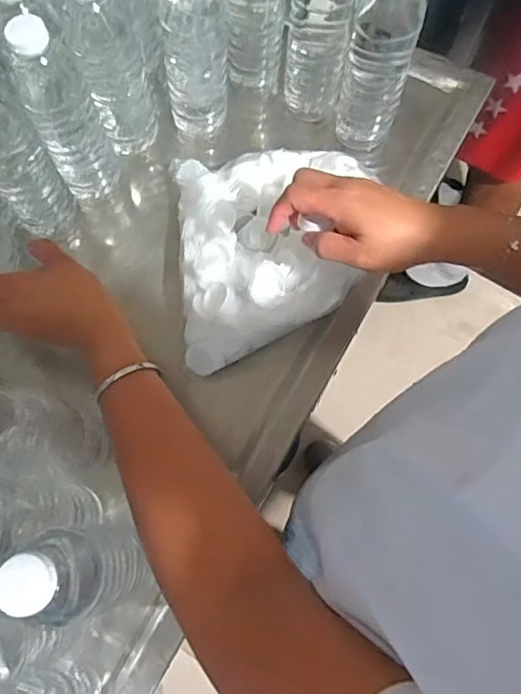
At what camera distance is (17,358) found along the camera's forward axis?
575 millimetres

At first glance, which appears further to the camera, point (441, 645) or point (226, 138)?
point (226, 138)

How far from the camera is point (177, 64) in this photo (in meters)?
0.500

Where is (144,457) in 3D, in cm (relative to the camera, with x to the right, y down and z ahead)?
(-7.6, 7.0, 34.2)

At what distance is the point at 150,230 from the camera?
1.918 feet

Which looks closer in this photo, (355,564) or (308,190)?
(355,564)

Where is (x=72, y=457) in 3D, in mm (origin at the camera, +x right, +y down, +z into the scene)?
(-182, 105, 506)

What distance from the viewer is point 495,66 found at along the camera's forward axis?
0.839 meters

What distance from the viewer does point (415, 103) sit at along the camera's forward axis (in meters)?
0.623

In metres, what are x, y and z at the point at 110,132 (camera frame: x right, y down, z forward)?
(-0.158, -0.226, 0.538)

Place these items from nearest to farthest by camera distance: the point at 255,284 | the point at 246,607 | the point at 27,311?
the point at 246,607, the point at 27,311, the point at 255,284

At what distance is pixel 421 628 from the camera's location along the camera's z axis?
214mm

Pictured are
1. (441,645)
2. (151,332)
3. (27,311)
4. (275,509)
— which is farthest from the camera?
(275,509)

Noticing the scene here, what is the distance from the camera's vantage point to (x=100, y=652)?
46.2 centimetres

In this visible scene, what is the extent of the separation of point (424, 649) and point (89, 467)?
378mm

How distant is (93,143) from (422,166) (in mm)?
356

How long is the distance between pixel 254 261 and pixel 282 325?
2.59 inches

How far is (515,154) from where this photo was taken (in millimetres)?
975

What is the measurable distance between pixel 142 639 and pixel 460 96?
0.656 meters

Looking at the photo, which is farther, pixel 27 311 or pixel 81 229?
pixel 81 229

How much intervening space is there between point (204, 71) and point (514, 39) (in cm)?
54.5

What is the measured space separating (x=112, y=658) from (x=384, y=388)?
120.4cm

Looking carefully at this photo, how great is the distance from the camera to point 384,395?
1.556m
